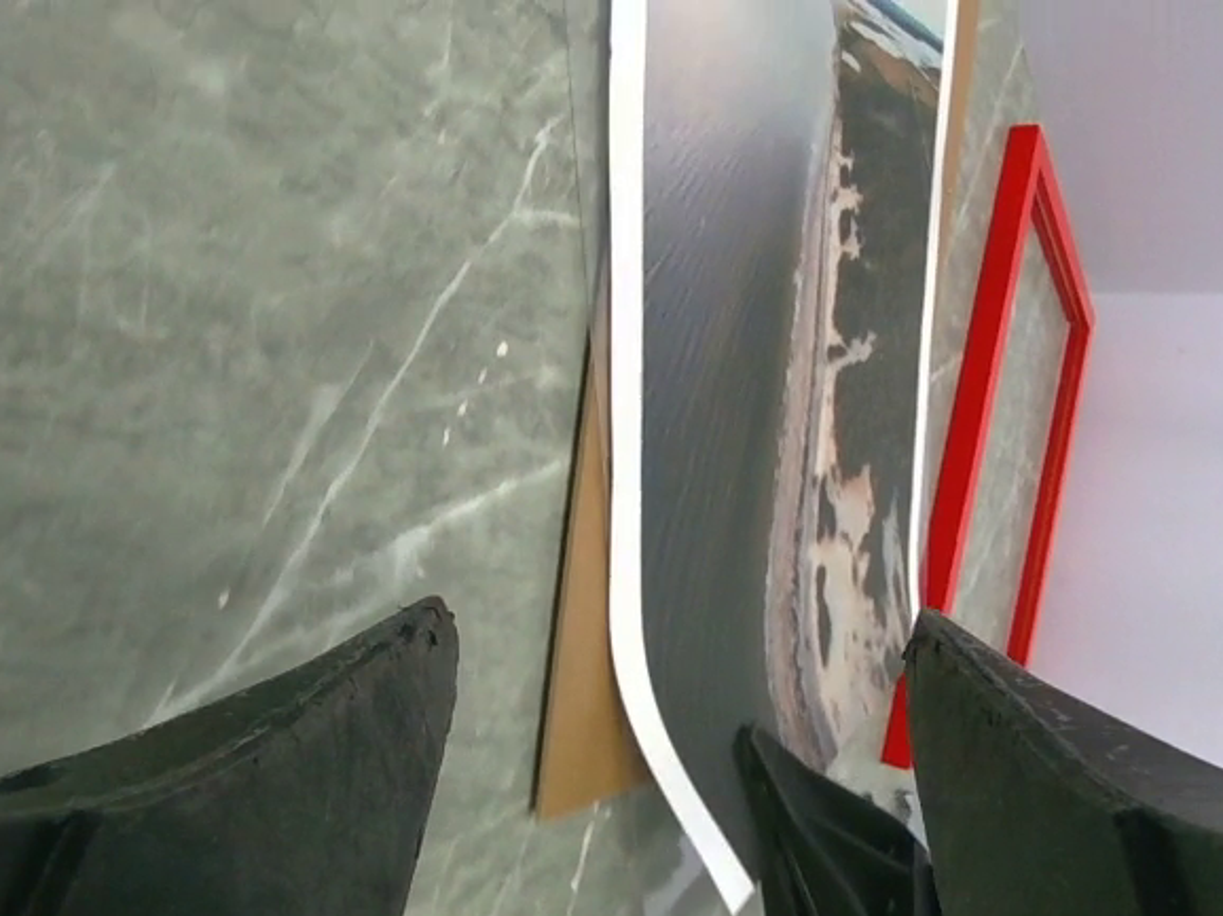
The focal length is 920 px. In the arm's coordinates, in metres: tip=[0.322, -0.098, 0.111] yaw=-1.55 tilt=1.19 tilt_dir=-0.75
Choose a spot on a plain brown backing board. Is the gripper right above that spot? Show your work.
Plain brown backing board: at (591, 762)
Where the gripper would land: (294, 552)
Offset right in the picture ≈ 0.103 m
Offset up in the picture ≈ -0.089 m
Picture right, in the arm's axes = (cos(yaw), sin(yaw)) = (cos(-1.55), sin(-1.55)) = (0.021, -1.000)
Picture up, in the arm's axes = (-sin(yaw), cos(yaw)) = (1.000, 0.021)
Move = offset right × picture right + offset up × picture up = 0.103 × (0.021, -1.000) + (-0.089) × (1.000, 0.021) = (-0.087, -0.105) m
Goal = tip + move = (0.322, -0.098) + (-0.087, -0.105) = (0.235, -0.203) m
Distance to move = √((-0.087)² + (-0.105)²) = 0.136 m
Lined up (within 0.02 m)? 0.136 ≥ 0.02, so no
